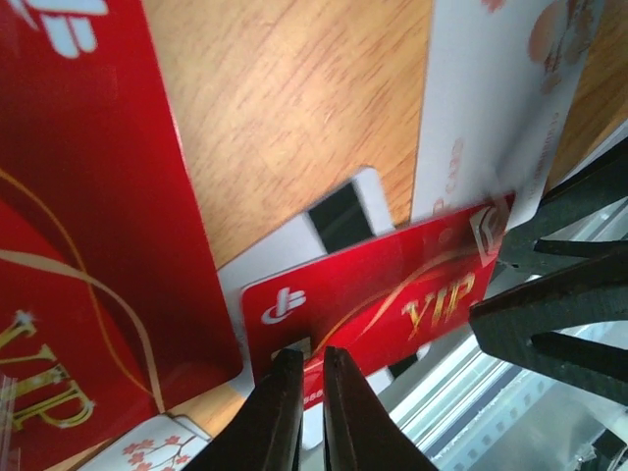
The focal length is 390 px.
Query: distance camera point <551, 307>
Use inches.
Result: 3.5 in.
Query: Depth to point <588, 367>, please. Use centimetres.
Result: 9.3 cm.
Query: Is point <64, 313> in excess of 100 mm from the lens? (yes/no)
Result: No.
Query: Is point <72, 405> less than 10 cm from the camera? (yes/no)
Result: Yes.
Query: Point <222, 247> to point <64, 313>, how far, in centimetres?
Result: 2.7 cm.
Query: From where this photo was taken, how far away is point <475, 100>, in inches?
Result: 3.4 in.
